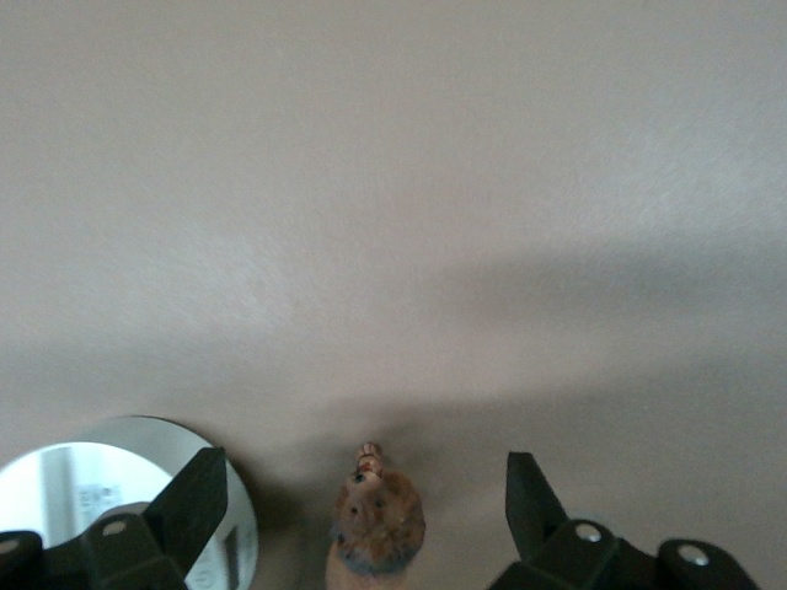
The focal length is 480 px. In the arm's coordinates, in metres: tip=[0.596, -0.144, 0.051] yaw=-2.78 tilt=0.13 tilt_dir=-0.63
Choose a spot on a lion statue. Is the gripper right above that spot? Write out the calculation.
Lion statue: at (376, 526)
Where the gripper would land: (367, 480)
Error right in the picture ≈ 0.004 m
Error up in the picture ≈ -0.009 m
Picture right, in the arm's axes = (cos(yaw), sin(yaw)) = (cos(-2.78), sin(-2.78)) = (-0.935, -0.354)
Picture up, in the arm's axes = (-sin(yaw), cos(yaw)) = (0.354, -0.935)
Move = error right × picture right + error up × picture up = 0.004 × (-0.935, -0.354) + (-0.009) × (0.354, -0.935) = (-0.007, 0.007) m
Target = tip + move = (0.596, -0.144) + (-0.007, 0.007) = (0.589, -0.137) m
Length of the move = √((-0.007)² + 0.007²) = 0.010 m
Lined up (within 0.02 m)? 0.010 < 0.02, so yes
